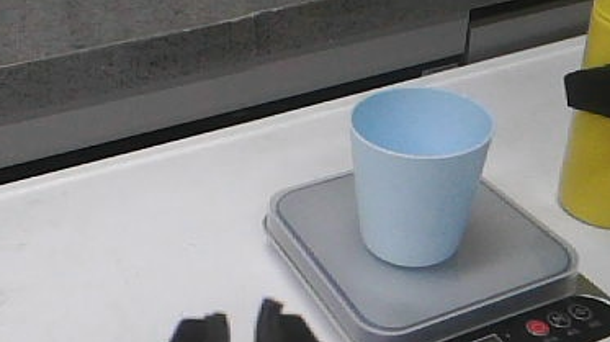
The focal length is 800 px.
> The cup @ (419, 138) less wide than 4 centimeters?
no
> Let me know the length of the cup @ (419, 138). Use centimeters. Just the number.
10.1
> need distance the cup @ (419, 138) to the scale @ (481, 337)
Use centimeters. Just the number.
11.5
